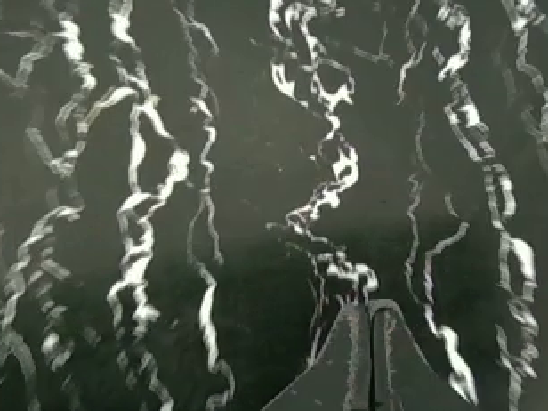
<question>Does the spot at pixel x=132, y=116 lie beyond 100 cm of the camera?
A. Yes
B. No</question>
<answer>B</answer>
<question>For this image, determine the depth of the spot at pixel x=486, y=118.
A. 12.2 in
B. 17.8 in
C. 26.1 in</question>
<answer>B</answer>
